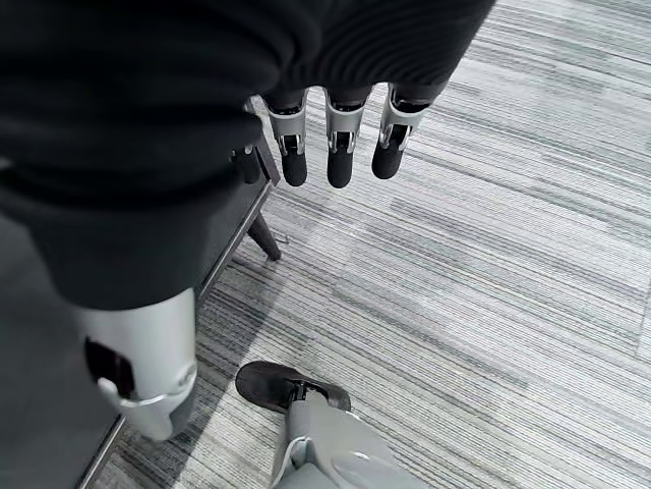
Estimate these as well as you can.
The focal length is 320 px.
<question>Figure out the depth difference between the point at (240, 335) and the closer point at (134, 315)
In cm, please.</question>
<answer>~51 cm.</answer>
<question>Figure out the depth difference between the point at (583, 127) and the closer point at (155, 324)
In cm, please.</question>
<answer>~59 cm.</answer>
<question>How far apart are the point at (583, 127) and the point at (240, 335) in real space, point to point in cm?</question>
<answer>~80 cm.</answer>
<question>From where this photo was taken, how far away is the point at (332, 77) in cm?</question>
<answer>~7 cm.</answer>
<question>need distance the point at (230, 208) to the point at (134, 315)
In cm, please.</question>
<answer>~29 cm.</answer>
